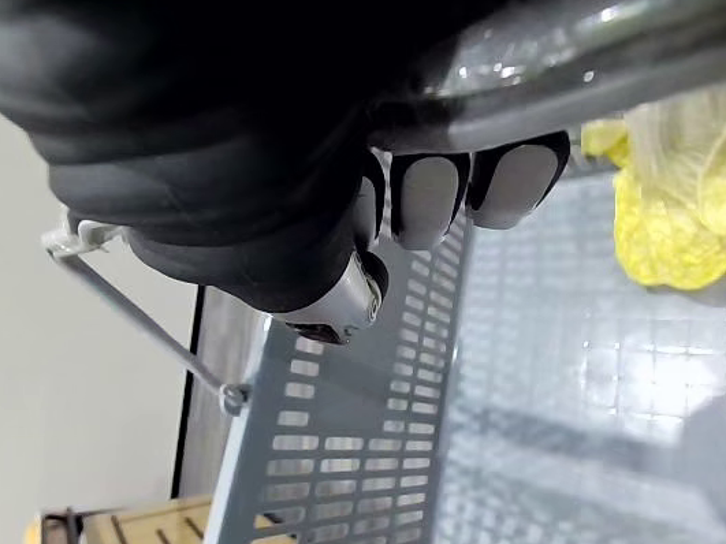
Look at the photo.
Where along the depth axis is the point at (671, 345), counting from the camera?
246mm

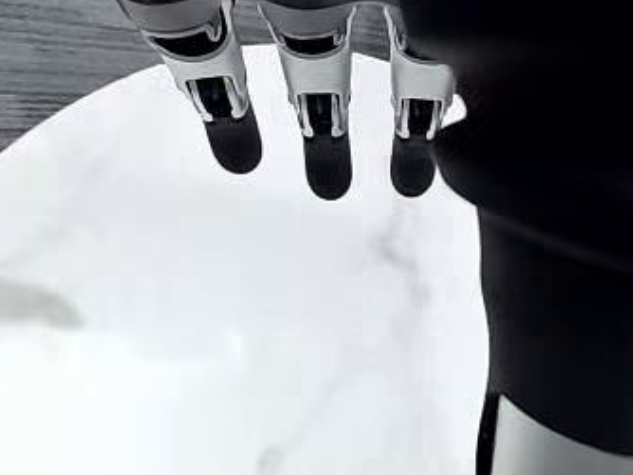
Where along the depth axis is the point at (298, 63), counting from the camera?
166mm

